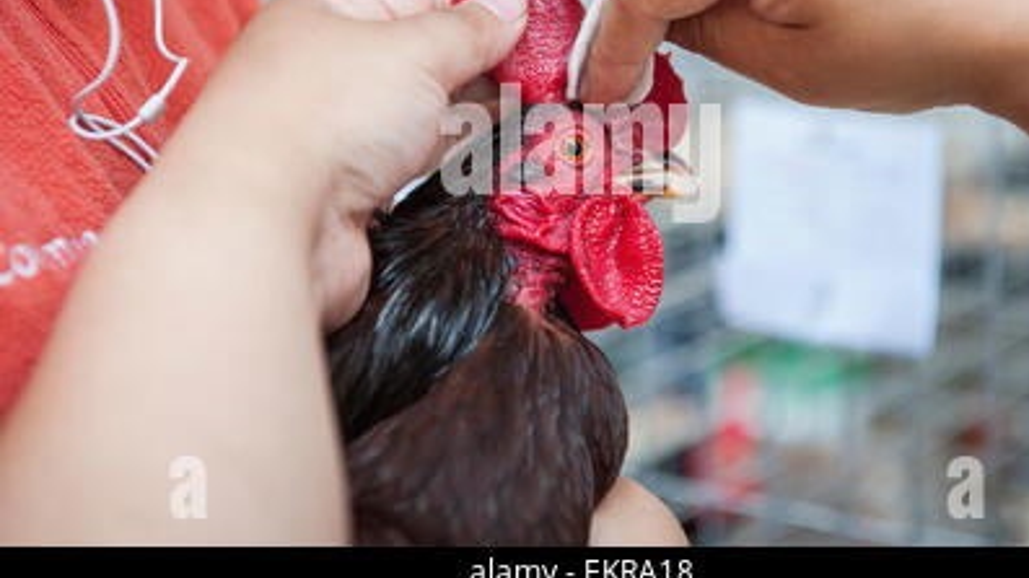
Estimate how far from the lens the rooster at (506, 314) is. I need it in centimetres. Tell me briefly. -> In this image, the depth of the rooster at (506, 314) is roughly 38.8 cm.
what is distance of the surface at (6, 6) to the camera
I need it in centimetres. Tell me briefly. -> The camera sees the surface at (6, 6) at a depth of 36.8 cm.
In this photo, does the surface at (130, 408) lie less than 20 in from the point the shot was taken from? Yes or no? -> Yes
